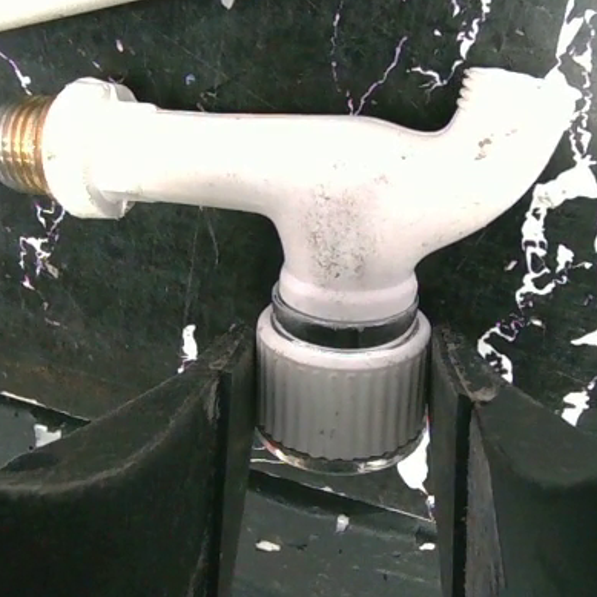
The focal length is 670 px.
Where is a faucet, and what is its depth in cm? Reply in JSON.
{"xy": [375, 191], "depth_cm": 11.8}
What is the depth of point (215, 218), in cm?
15.4
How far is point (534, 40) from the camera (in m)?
0.125
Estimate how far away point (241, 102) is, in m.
0.139
